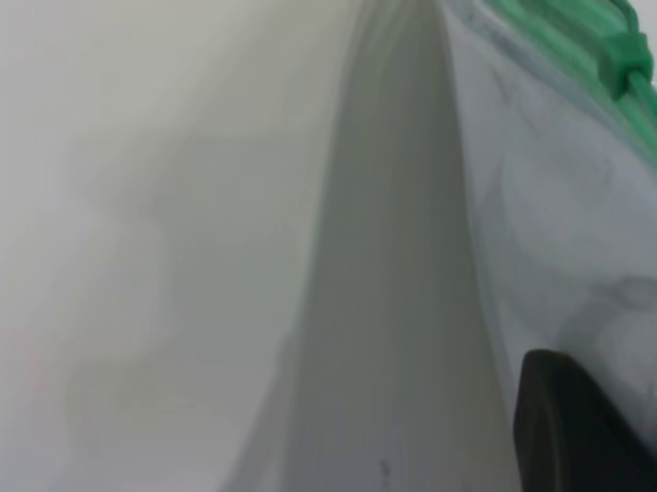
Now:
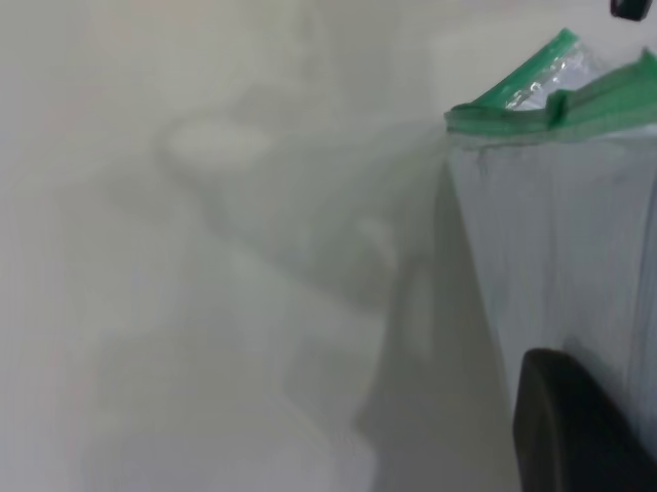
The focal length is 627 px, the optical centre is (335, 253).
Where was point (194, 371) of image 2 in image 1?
[290, 71]
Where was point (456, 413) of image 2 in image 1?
[489, 199]
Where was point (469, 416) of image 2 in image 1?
[499, 206]
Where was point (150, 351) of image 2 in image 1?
[259, 40]
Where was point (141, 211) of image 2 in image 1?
out of view
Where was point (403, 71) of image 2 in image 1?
out of view
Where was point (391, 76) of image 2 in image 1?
out of view
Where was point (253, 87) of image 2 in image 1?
out of view
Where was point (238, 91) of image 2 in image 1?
out of view
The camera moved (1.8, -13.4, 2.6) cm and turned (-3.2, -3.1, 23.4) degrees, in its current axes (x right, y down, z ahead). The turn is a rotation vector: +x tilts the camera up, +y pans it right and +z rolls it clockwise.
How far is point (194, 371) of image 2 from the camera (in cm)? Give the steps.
Match in image 1: (290, 71)
Lens distortion: small
With the camera's turn undone = (290, 71) rotated by (3.2, 3.1, -23.4) degrees = (246, 61)
Disparity in y = 61 − 371 = -310 px
Pixels from centre = 61 − 253 = -192 px
Depth = (focal length × move down − pixels from centre × move ahead) ÷ disparity = (627 × (-13.4) − (-192) × 2.6) ÷ (-310) = (-8401.8 − (-499.2)) ÷ (-310) = -7902.6 ÷ (-310) = 25.5 cm
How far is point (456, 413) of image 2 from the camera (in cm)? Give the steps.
Match in image 1: (489, 199)
Lens distortion: small
With the camera's turn undone = (489, 199) rotated by (3.2, 3.1, -23.4) degrees = (484, 98)
Disparity in y = 98 − 413 = -315 px
Pixels from centre = 98 − 253 = -155 px
Depth = (focal length × move down − pixels from centre × move ahead) ÷ disparity = (627 × (-13.4) − (-155) × 2.6) ÷ (-315) = (-8401.8 − (-403)) ÷ (-315) = -7998.8 ÷ (-315) = 25.4 cm
